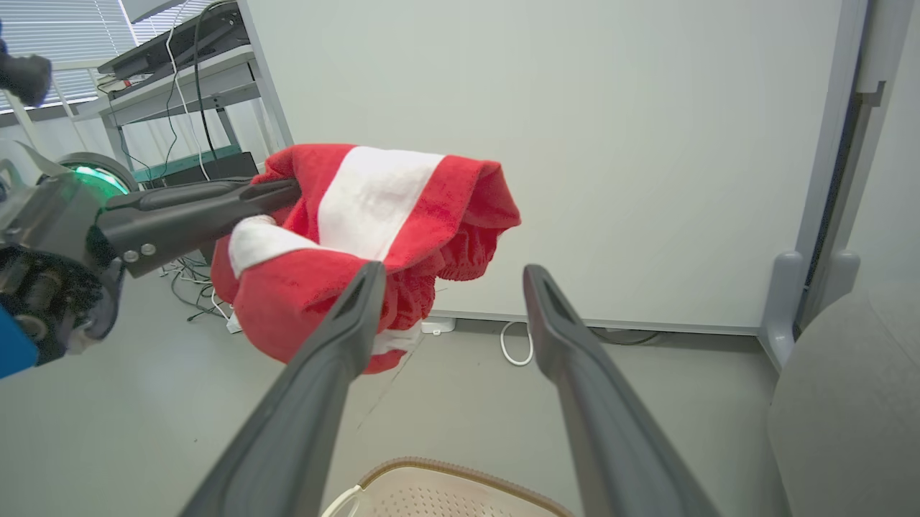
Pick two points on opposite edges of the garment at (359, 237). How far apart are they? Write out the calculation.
Real size: about 13.2 cm
Opposite edges: (212, 271), (513, 202)
Size in pixels = sqrt((513 - 212)^2 + (271 - 202)^2) = 309 px
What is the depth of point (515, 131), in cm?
63.0
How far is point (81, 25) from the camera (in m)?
2.471
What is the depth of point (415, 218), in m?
0.131
